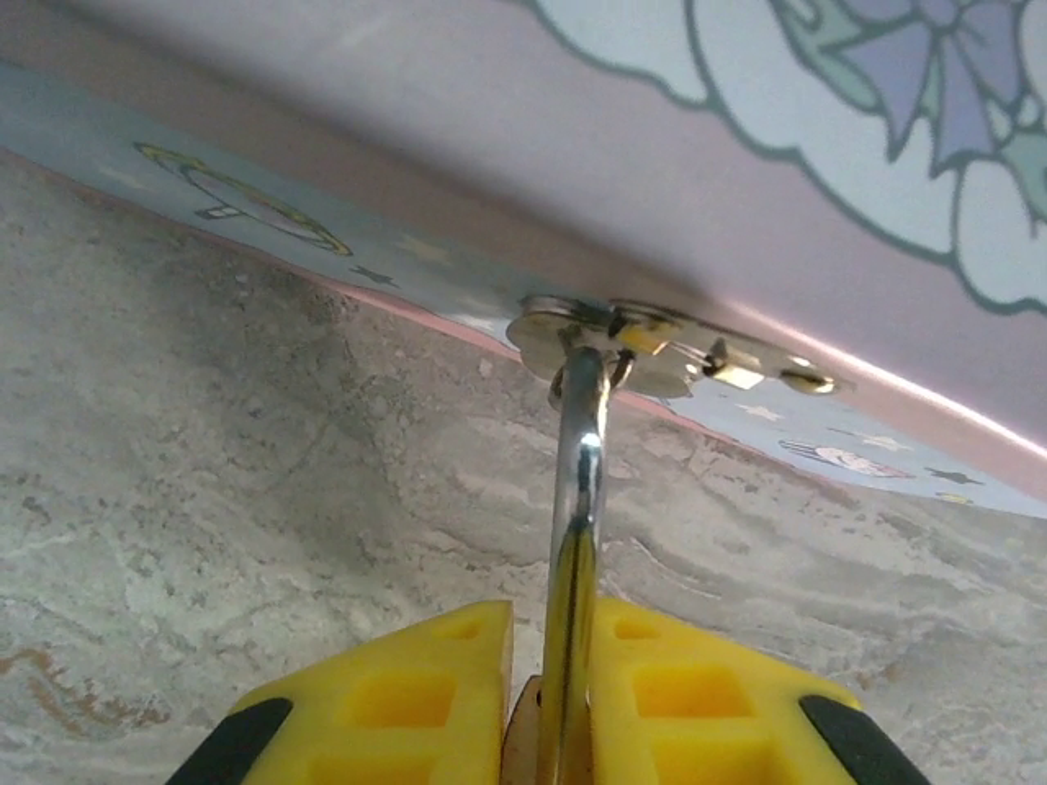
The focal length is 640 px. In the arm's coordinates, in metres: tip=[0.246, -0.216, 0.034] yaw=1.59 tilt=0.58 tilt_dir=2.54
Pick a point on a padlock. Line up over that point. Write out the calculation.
Padlock: pixel (576, 475)
Where the gripper would land: (497, 594)
Offset right in the picture ≈ -0.008 m (as if seen from straight overhead; perspective puts the point's pixel right of the landing spot)
Offset up in the picture ≈ 0.027 m
Picture right, in the arm's axes = (cos(yaw), sin(yaw)) = (cos(1.59), sin(1.59)) = (-0.019, 1.000)
Picture up, in the arm's axes = (-sin(yaw), cos(yaw)) = (-1.000, -0.019)
Move = offset right × picture right + offset up × picture up = -0.008 × (-0.019, 1.000) + 0.027 × (-1.000, -0.019) = (-0.027, -0.009) m
Target = tip + move = (0.246, -0.216) + (-0.027, -0.009) = (0.219, -0.225) m
Distance to move = √((-0.027)² + (-0.009)²) = 0.028 m
Lined up before the move (within 0.02 m)? 0.028 ≥ 0.02, so no
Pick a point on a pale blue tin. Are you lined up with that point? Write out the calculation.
Pale blue tin: pixel (493, 98)
Where the gripper would land: (497, 594)
Offset right in the picture ≈ -0.023 m
Offset up in the picture ≈ 0.051 m
Picture right, in the arm's axes = (cos(yaw), sin(yaw)) = (cos(1.59), sin(1.59)) = (-0.019, 1.000)
Picture up, in the arm's axes = (-sin(yaw), cos(yaw)) = (-1.000, -0.019)
Move = offset right × picture right + offset up × picture up = -0.023 × (-0.019, 1.000) + 0.051 × (-1.000, -0.019) = (-0.051, -0.024) m
Target = tip + move = (0.246, -0.216) + (-0.051, -0.024) = (0.195, -0.240) m
Distance to move = √((-0.051)² + (-0.024)²) = 0.056 m
Lined up (within 0.02 m)? 0.056 ≥ 0.02, so no
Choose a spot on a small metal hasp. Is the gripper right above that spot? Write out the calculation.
Small metal hasp: pixel (655, 347)
Where the gripper would land: (497, 594)
Offset right in the picture ≈ -0.003 m
Offset up in the picture ≈ 0.039 m
Picture right, in the arm's axes = (cos(yaw), sin(yaw)) = (cos(1.59), sin(1.59)) = (-0.019, 1.000)
Picture up, in the arm's axes = (-sin(yaw), cos(yaw)) = (-1.000, -0.019)
Move = offset right × picture right + offset up × picture up = -0.003 × (-0.019, 1.000) + 0.039 × (-1.000, -0.019) = (-0.039, -0.004) m
Target = tip + move = (0.246, -0.216) + (-0.039, -0.004) = (0.207, -0.220) m
Distance to move = √((-0.039)² + (-0.004)²) = 0.039 m
Lined up (within 0.02 m)? 0.039 ≥ 0.02, so no
